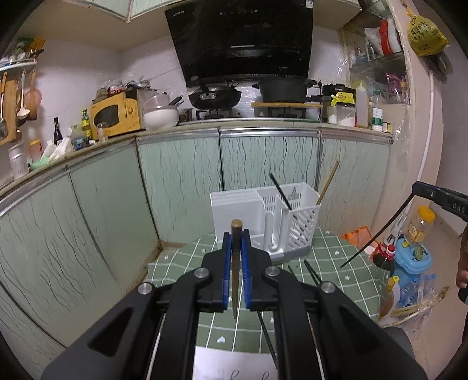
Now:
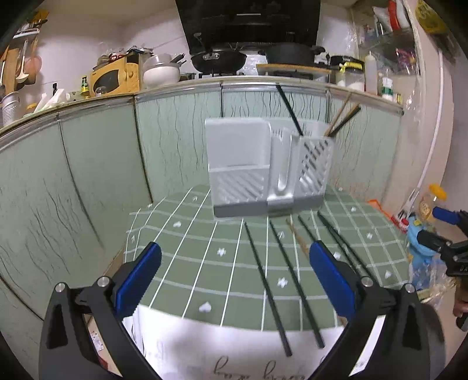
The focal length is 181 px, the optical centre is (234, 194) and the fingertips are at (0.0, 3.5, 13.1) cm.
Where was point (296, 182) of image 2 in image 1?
[286, 242]
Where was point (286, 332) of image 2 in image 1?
[275, 353]
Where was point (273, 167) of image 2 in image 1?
[267, 233]
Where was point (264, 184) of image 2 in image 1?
[260, 246]
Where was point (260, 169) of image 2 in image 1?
[256, 238]
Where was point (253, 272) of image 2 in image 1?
[253, 314]
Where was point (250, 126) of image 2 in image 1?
[247, 204]
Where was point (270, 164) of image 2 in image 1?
[265, 232]
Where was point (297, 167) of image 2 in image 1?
[286, 232]
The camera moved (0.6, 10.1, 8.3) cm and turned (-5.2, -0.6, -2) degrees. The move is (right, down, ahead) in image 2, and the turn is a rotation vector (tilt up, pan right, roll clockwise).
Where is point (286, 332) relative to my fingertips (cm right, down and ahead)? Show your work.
Same point in image 1: (275, 353)
Lens distortion: too large to triangulate
Estimated depth ≈ 16.0 cm
Right of the camera ≈ 6.1 cm
Down from the camera ≈ 16.2 cm
Offset = (right, down, depth) - fingertips = (6.1, 16.2, 16.0) - (0.0, 3.5, 13.1) = (6.1, 12.7, 2.9) cm
Between the fingers? no
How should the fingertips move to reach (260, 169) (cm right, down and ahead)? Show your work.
Same point in image 1: (256, 238)
Lens distortion: small
Without the rotation = (256, 238) rotated by (5.2, 0.6, 2) degrees = (256, 222)
Shift in y = 222 - 169 = 53 px
Pixels from centre = 222 - 194 = 28 px
Depth = (focal length * move down - pixels from centre * move ahead) / shift = (181 * 10.1 - 28 * 8.3) / 53 = (1828.1 - 232.4) / 53 = 1595.7 / 53 = 30.1 cm
Right of the camera = (x - centre x) * depth / focal length = (260 - 234) * 30.1 / 181 = 4.3 cm
Down from the camera = (y - centre y) * depth / focal length = (169 - 194) * 30.1 / 181 = -4.2 cm
Offset = (right, down, depth) - fingertips = (4.3, -4.2, 30.1) - (0.0, 3.5, 13.1) = (4.3, -7.7, 17.0) cm
Between the fingers? no
